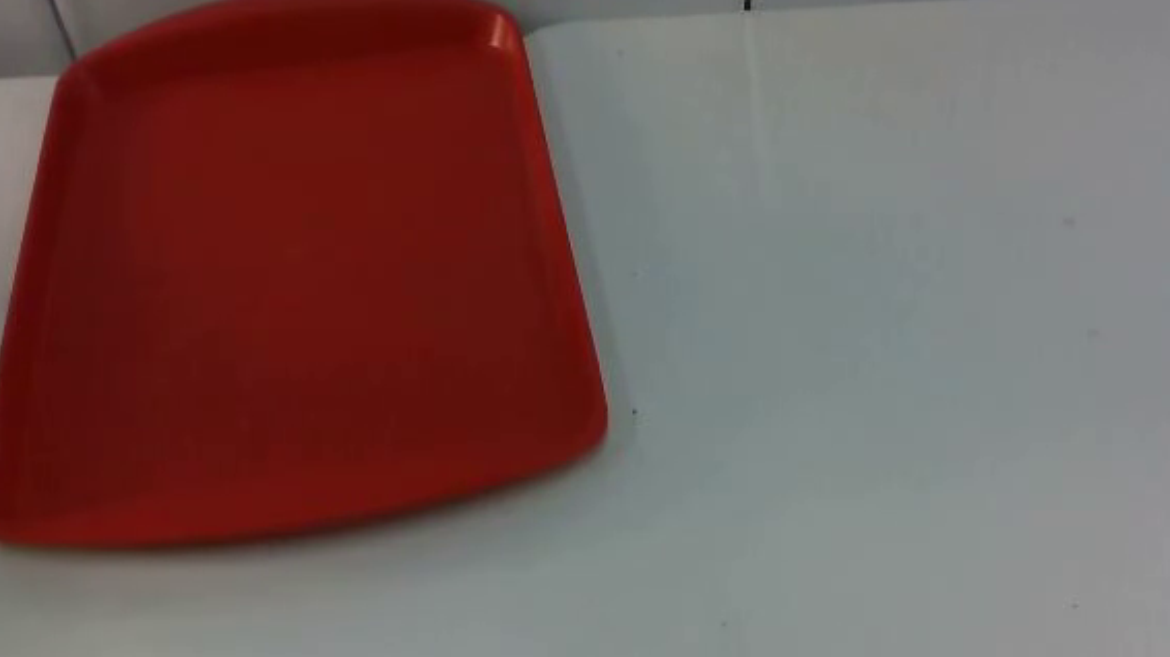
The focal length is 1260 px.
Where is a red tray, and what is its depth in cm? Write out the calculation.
Pixel: (298, 310)
Opposite edges: (10, 307), (561, 215)
Size in the image = √((561 − 10)² + (307 − 215)²) = 559 px
Actual size ≈ 25.6 cm
Depth = focal length × actual size / size in the image = 1260 × 25.6 / 559 = 57.7 cm
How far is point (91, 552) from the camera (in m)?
0.499
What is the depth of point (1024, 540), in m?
0.472
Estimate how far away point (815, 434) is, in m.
0.512
